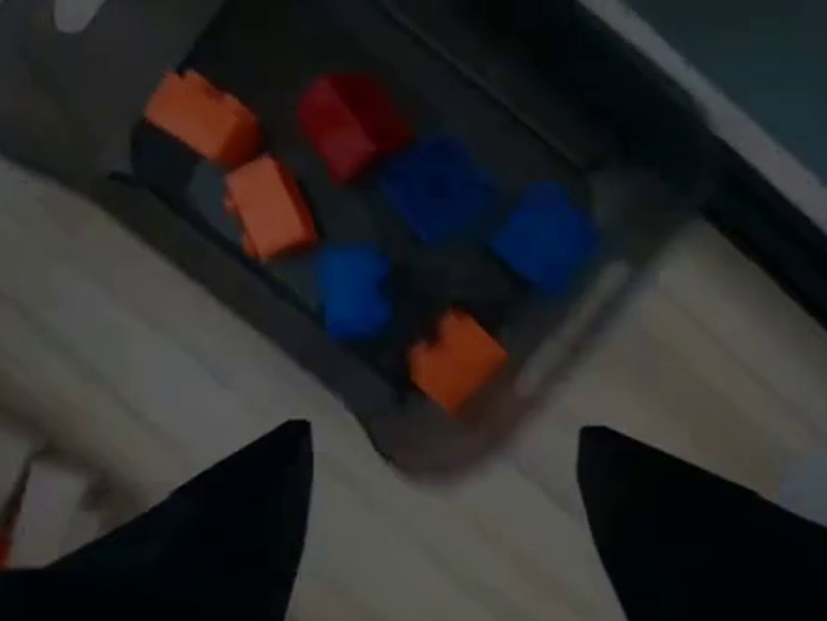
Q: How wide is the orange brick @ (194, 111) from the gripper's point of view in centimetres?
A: 2.4 centimetres
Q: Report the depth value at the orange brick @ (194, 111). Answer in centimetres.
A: 22.3 centimetres
